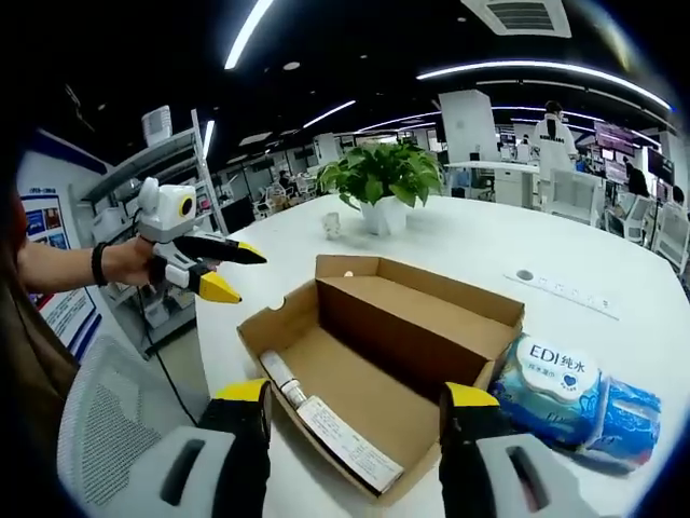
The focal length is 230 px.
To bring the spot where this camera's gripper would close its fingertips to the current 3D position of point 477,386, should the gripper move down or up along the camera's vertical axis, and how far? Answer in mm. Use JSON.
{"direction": "down", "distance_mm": 34}

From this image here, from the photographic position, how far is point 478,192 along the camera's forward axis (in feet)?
12.055

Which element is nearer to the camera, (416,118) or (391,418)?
(391,418)

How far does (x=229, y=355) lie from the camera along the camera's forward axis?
0.370m

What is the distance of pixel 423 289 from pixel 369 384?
0.196 m

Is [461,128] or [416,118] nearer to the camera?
[461,128]

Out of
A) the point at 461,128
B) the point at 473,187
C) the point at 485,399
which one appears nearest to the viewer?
the point at 485,399

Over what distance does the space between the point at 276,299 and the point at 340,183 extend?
38.6 cm

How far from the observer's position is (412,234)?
2.270 feet

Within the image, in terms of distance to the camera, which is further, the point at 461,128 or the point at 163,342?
the point at 461,128

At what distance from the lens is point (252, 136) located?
445.7 cm

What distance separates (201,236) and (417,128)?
22.020 feet

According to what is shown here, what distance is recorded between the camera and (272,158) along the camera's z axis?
5638mm

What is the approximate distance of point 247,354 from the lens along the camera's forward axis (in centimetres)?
36.4

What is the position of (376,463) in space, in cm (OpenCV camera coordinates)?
(1.8, 14.6, 13.6)

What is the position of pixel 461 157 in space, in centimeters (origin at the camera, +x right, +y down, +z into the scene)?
(255.2, -288.3, 443.8)

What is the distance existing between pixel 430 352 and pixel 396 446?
0.366 ft

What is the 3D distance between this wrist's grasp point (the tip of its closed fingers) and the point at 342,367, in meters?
0.195

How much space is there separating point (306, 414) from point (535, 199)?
13.149ft

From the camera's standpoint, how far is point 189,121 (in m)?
1.943

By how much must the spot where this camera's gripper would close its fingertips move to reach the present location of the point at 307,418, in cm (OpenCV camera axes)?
(-5.6, 7.8, 5.7)

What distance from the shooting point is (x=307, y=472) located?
17.8cm

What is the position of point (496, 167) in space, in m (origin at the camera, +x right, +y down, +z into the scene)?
(1.893, -1.474, 2.353)

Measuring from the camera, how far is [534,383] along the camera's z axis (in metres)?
0.150

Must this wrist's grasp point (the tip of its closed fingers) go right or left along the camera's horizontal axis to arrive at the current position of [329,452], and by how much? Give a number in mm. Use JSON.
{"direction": "left", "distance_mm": 33}

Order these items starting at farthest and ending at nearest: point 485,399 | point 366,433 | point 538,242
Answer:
point 538,242 → point 366,433 → point 485,399

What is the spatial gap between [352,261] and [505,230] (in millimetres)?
528
